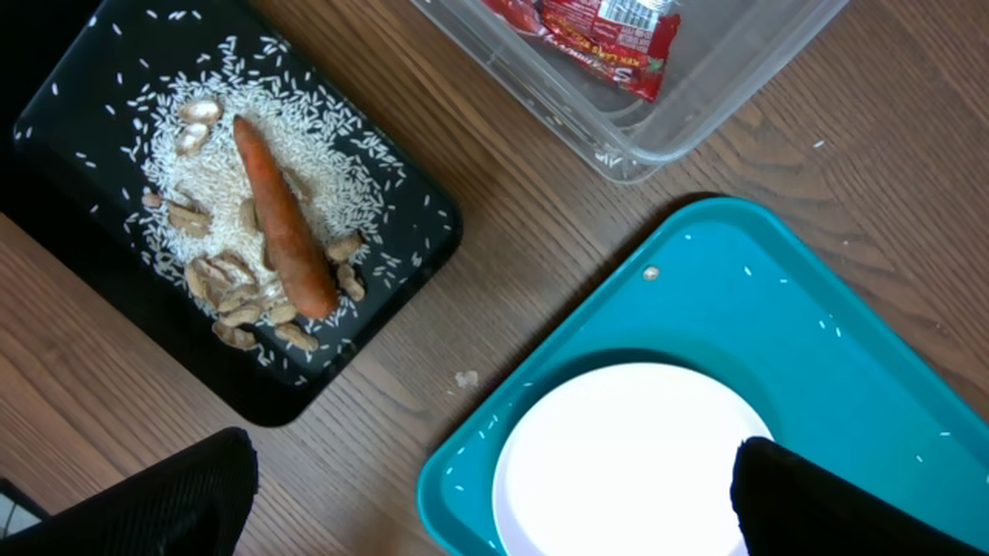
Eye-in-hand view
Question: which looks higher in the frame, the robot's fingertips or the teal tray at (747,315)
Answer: The teal tray at (747,315)

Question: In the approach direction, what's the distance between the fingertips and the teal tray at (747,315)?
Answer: About 20.5 centimeters

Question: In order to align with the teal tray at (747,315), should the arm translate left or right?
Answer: Right

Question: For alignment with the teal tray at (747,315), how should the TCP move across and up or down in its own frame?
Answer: 15.9 centimeters right and 8.8 centimeters down

